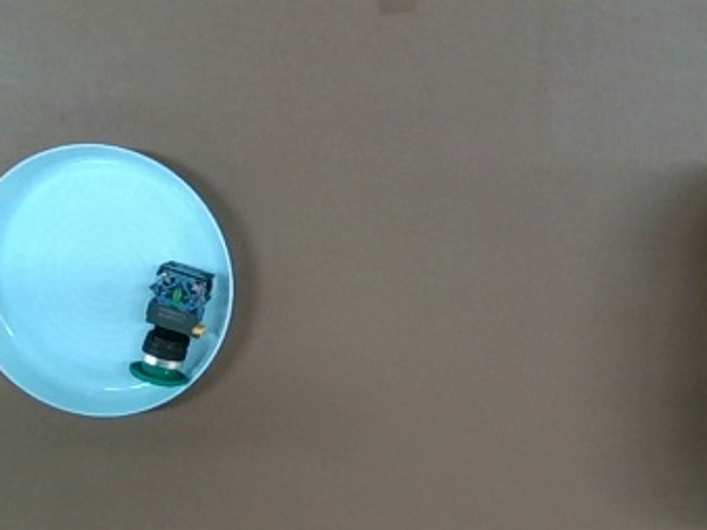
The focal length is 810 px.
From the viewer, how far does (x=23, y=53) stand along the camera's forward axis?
1.765ft

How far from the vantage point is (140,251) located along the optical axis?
550mm

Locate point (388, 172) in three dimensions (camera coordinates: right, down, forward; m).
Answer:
(0.023, -0.061, 0.535)

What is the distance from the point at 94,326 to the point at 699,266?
1.348ft

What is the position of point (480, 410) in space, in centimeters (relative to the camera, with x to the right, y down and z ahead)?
(8.8, 10.0, 55.5)

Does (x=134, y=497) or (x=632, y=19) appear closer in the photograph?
(x=632, y=19)

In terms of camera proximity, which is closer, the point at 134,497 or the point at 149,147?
the point at 149,147

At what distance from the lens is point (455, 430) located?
1.830 feet

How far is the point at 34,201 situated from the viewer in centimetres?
54.9

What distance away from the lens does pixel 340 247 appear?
54.4 cm

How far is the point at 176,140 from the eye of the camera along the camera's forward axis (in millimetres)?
541

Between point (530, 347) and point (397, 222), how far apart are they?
124 millimetres

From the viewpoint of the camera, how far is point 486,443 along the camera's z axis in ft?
1.831

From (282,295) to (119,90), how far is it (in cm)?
17.3

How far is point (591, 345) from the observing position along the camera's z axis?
544 mm

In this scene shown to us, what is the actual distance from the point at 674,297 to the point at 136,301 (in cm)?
36.3

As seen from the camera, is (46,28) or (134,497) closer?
(46,28)

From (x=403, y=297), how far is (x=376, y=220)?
55 mm

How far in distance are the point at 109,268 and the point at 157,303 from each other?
0.053m

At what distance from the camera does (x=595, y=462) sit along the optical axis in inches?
21.86

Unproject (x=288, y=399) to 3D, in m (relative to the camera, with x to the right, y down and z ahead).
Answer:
(-0.045, 0.094, 0.562)
